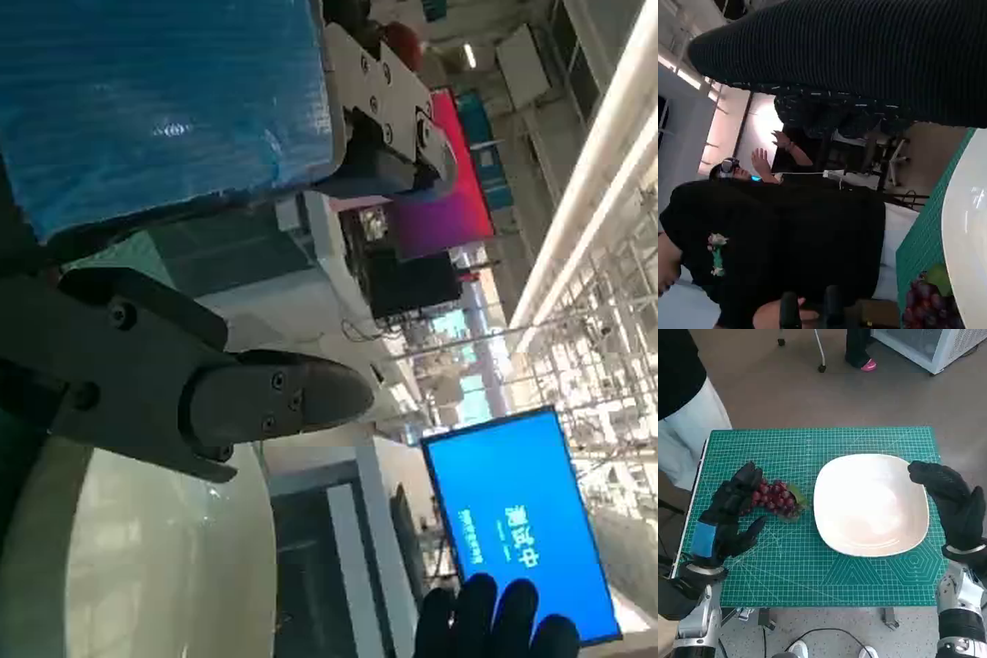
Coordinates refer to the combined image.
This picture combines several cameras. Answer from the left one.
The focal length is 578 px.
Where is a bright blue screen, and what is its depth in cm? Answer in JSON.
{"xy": [522, 520], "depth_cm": 142.6}
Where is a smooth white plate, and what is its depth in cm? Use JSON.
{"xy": [132, 569], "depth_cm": 34.9}
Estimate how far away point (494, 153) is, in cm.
560.3
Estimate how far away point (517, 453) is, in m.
1.464
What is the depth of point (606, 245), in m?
5.351
